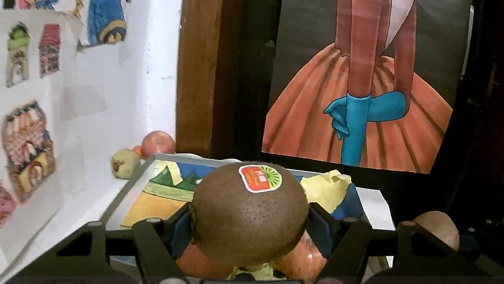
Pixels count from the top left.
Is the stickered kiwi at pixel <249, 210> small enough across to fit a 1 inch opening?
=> No.
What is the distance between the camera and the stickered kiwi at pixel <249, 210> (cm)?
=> Approximately 11.8 centimeters.
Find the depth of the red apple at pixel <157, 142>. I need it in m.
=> Approximately 0.485 meters.
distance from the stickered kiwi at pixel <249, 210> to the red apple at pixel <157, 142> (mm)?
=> Approximately 409 millimeters.
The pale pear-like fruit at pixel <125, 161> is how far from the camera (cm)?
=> Approximately 42.4 centimeters.
